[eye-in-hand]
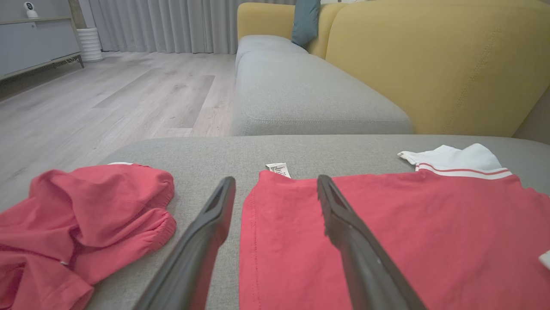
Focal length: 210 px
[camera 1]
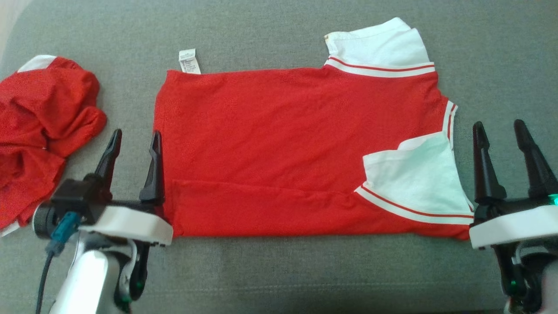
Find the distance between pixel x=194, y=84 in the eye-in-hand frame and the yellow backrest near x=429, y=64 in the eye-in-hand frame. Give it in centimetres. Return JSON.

{"value_cm": 182.9}

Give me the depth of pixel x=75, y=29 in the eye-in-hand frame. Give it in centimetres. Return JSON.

{"value_cm": 207.5}

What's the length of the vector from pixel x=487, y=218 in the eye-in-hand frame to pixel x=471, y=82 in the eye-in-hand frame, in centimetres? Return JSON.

{"value_cm": 48.4}

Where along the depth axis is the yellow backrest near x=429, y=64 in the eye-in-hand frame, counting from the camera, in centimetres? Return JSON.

{"value_cm": 63.4}

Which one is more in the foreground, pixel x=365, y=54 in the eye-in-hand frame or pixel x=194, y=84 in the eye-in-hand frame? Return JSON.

{"value": "pixel x=365, y=54 in the eye-in-hand frame"}

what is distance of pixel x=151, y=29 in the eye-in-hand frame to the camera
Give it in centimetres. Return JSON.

{"value_cm": 302.1}

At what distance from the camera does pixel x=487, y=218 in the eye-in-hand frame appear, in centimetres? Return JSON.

{"value_cm": 24.5}

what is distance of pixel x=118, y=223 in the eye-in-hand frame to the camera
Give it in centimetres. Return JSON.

{"value_cm": 18.4}

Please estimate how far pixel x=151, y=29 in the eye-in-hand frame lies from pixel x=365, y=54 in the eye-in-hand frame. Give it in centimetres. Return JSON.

{"value_cm": 337.9}

